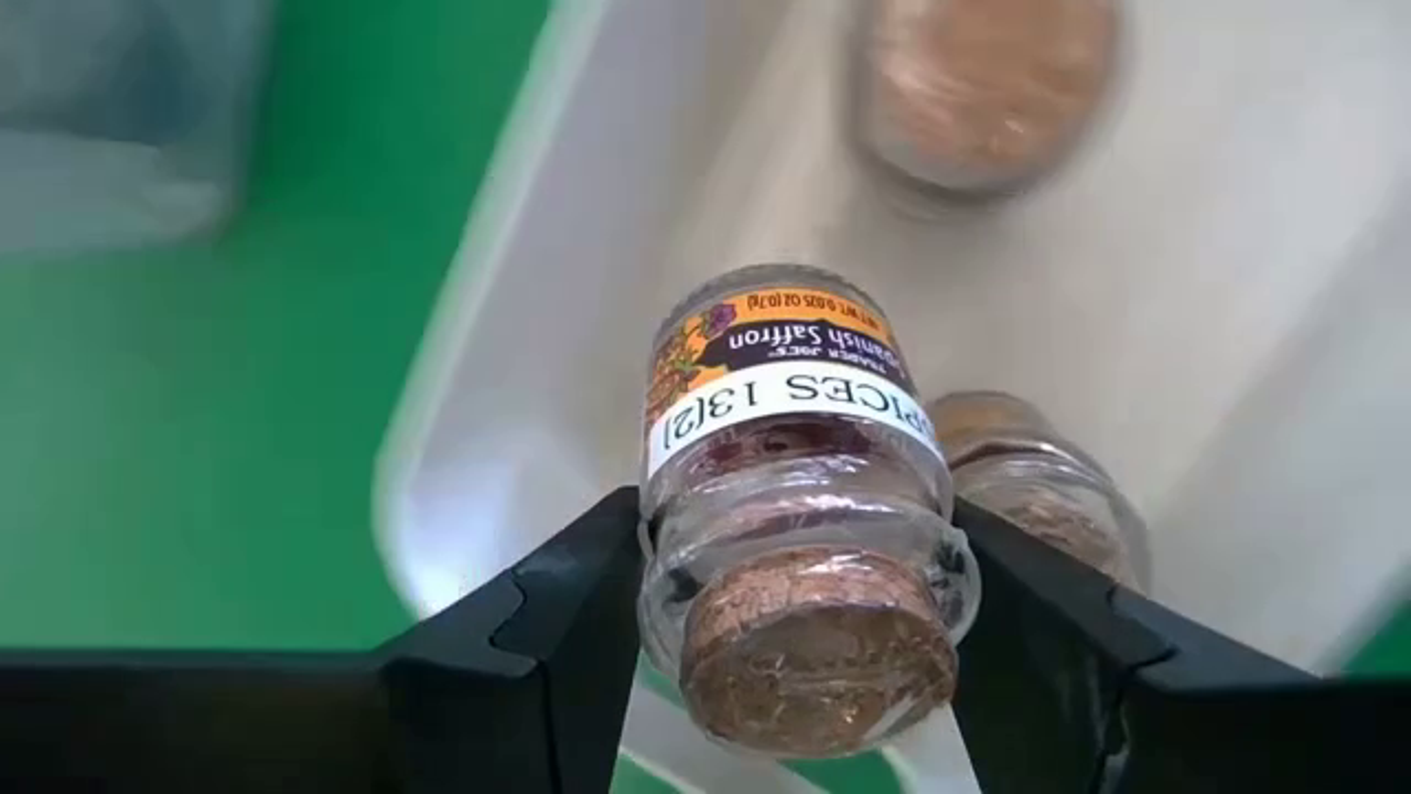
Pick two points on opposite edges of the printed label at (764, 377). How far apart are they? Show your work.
Physical size ≈ 3.4 cm
Endpoints: (652, 386), (905, 367)
Size in pixels = sqrt((905 - 652)^2 + (386 - 367)^2) = 254 px
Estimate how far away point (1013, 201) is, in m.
0.149
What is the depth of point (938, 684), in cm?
7.4
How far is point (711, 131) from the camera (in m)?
0.158
